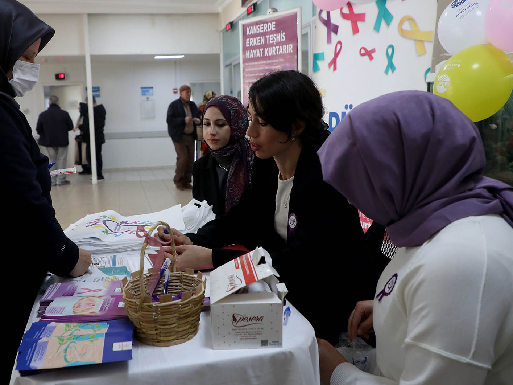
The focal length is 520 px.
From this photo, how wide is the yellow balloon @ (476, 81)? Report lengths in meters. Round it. 0.2
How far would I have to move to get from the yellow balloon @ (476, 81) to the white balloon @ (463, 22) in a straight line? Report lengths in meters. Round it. 0.2
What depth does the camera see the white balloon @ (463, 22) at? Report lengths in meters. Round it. 1.7
